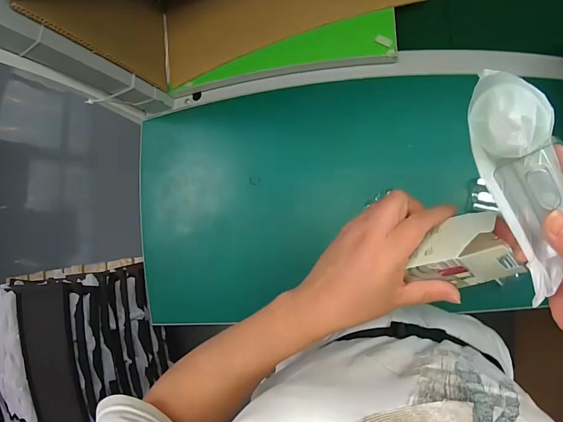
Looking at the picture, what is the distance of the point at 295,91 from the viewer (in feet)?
1.824

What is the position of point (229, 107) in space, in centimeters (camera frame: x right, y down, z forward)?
(-8.9, -16.3, 58.8)

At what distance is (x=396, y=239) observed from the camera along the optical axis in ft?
0.871

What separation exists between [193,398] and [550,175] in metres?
0.304

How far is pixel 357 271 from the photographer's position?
26.4cm

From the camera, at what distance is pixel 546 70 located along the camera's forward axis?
1.421 feet

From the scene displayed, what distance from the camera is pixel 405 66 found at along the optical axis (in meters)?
0.490

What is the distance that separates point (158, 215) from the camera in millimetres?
605

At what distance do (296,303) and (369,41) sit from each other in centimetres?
39.1

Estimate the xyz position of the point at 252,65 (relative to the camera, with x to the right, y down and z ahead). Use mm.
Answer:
(-54, -218, 543)

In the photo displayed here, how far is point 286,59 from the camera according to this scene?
527 mm

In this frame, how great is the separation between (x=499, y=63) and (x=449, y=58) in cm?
7.5

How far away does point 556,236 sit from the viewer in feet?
0.592

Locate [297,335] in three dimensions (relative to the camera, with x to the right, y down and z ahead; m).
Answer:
(0.010, 0.092, 0.275)

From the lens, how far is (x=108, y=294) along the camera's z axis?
3.378 feet

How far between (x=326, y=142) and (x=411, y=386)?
388 millimetres
